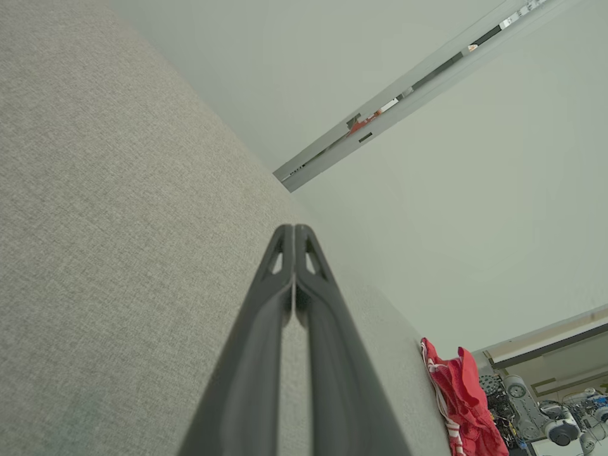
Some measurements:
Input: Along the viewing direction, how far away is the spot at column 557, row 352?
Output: 3.913 metres
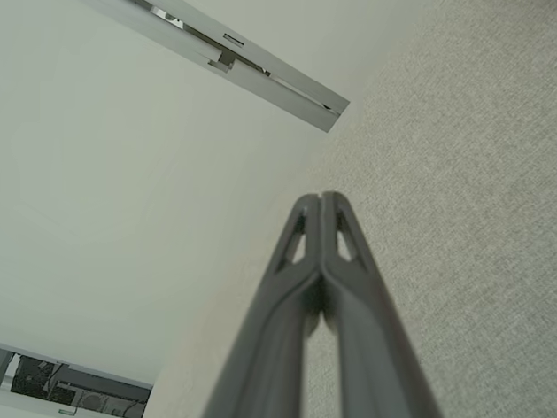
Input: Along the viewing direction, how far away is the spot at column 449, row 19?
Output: 0.329 metres
